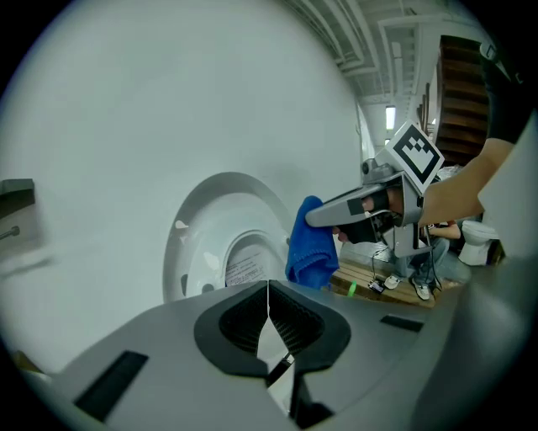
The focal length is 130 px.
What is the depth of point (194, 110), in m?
0.233
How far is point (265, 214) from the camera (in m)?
0.355
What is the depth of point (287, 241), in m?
0.333
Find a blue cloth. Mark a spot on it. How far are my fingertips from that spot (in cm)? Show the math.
Where the fingertips would meet: at (277, 274), depth ≈ 11.0 cm
Blue cloth: at (313, 259), depth ≈ 16.1 cm
Ahead = object depth - fingertip depth = 16.1 - 11.0 = 5.1 cm
Right of the fingertips ≈ 5.2 cm
Down from the fingertips ≈ 0.5 cm
Total distance = sqrt(ahead^2 + right^2 + down^2) = sqrt(5.1^2 + 5.2^2 + 0.5^2) = 7.3 cm
